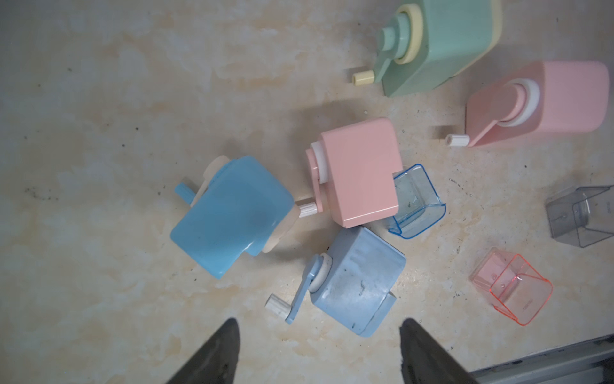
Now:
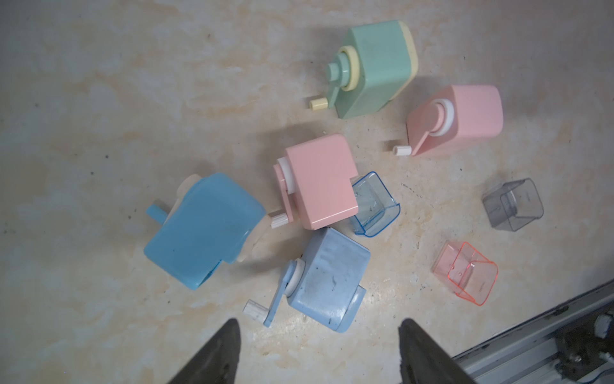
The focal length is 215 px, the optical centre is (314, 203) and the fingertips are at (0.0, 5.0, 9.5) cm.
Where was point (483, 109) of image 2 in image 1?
[581, 96]
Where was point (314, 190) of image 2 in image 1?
[350, 184]
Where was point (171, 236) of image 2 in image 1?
[197, 224]
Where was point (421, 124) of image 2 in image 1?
[488, 111]
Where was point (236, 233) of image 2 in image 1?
[262, 224]
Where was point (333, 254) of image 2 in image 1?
[364, 256]
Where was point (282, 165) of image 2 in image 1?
[316, 151]
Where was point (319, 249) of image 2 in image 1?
[349, 250]
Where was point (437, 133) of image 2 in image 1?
[509, 124]
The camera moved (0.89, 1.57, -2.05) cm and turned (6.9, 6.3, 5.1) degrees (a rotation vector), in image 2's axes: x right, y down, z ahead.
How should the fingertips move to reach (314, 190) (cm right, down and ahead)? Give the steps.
In image 1: (350, 184)
Lens distortion: small
Corrected for the turn = (350, 184) rotated by (-6.9, -6.3, -5.1) degrees = (325, 208)
Shift in y = 208 − 190 = 18 px
Pixels from centre = 208 − 203 = 5 px
Depth = (focal length × move down − pixels from centre × move ahead) / shift = (215 × 1.57 − 5 × (-2.05)) / 18 = (337.55 − (-10.25)) / 18 = 347.8 / 18 = 19.3 cm
Right of the camera = (x − centre x) × depth / focal length = (314 − 314) × 19.3 / 215 = 0.0 cm
Down from the camera = (y − centre y) × depth / focal length = (190 − 203) × 19.3 / 215 = -1.2 cm
Offset = (right, down, depth) − fingertips = (0.0, -1.2, 19.3) − (0.0, 5.0, 9.5) = (0.0, -6.2, 9.8) cm
Between the fingers? no
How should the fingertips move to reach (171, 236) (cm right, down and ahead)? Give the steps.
In image 1: (197, 224)
Lens distortion: small
Corrected for the turn = (197, 224) rotated by (-6.9, -6.3, -5.1) degrees = (165, 266)
Shift in y = 266 − 236 = 30 px
Pixels from centre = 266 − 203 = 63 px
Depth = (focal length × move down − pixels from centre × move ahead) / shift = (215 × 1.57 − 63 × (-2.05)) / 30 = (337.55 − (-129.15)) / 30 = 466.7 / 30 = 15.6 cm
Right of the camera = (x − centre x) × depth / focal length = (171 − 314) × 15.6 / 215 = -10.4 cm
Down from the camera = (y − centre y) × depth / focal length = (236 − 203) × 15.6 / 215 = 2.4 cm
Offset = (right, down, depth) − fingertips = (-10.4, 2.4, 15.6) − (0.0, 5.0, 9.5) = (-10.4, -2.6, 6.1) cm
Between the fingers? no
